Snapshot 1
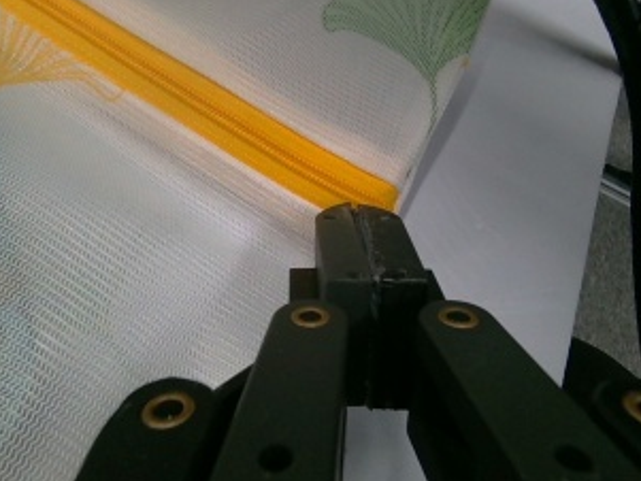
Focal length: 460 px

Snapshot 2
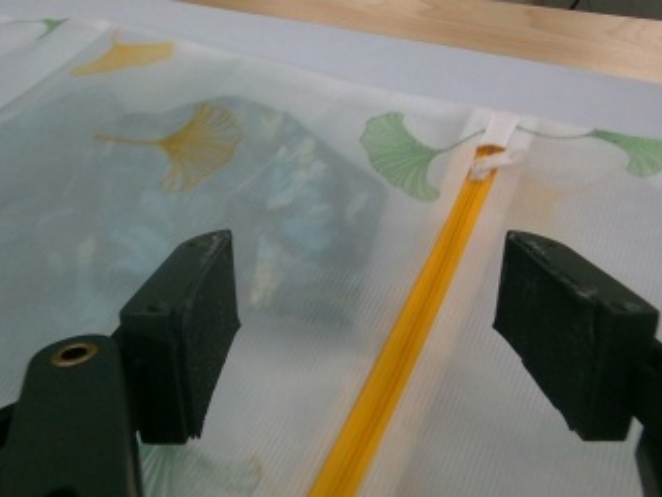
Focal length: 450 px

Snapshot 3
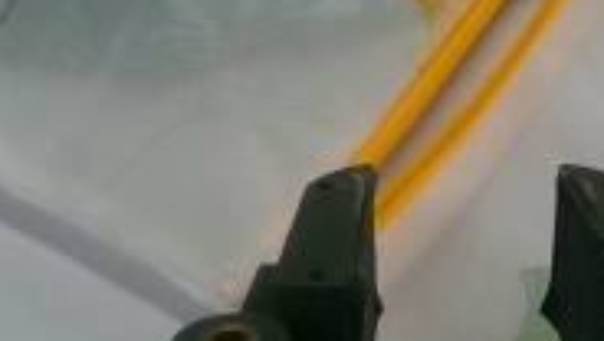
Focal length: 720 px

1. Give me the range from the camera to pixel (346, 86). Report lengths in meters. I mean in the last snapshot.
Approx. 0.181 m
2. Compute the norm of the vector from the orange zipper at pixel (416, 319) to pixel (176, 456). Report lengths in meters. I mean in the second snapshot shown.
Approx. 0.086 m
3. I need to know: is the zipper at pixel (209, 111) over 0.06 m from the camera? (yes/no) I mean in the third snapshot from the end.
Yes
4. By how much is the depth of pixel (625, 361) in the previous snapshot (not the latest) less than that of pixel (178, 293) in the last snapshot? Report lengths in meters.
0.086 m
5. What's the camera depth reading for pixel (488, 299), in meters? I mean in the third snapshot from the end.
Approx. 0.117 m
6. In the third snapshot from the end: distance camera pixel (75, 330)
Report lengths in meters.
Approx. 0.092 m
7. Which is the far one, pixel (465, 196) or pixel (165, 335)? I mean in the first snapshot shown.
Pixel (465, 196)
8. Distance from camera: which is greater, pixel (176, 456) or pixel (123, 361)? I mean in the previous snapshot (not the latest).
Pixel (176, 456)
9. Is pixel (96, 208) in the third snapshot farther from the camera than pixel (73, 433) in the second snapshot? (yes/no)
Yes
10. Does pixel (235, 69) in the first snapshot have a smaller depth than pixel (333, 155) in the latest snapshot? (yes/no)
Yes
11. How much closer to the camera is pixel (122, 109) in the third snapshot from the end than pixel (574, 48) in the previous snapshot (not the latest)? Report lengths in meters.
0.141 m
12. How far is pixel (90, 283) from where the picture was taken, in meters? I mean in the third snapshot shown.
Approx. 0.165 m
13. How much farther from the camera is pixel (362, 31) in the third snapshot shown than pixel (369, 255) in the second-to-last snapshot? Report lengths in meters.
0.026 m
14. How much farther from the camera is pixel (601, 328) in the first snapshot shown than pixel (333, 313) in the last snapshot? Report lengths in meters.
0.823 m
